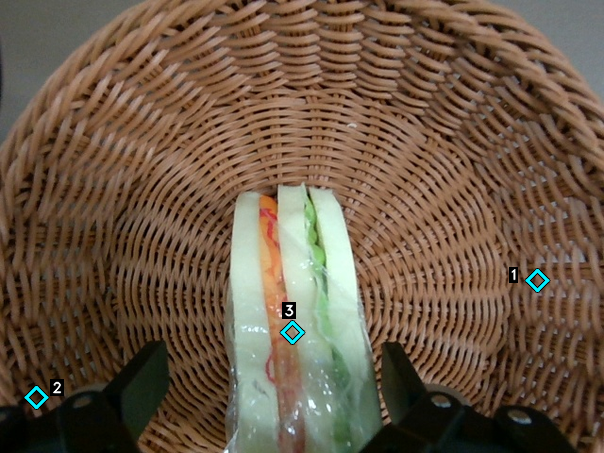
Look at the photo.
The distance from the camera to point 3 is 13.1 centimetres.
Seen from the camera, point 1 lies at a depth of 18.3 centimetres.
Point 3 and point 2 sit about 13.3 centimetres from each other.
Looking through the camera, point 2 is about 17.0 centimetres away.
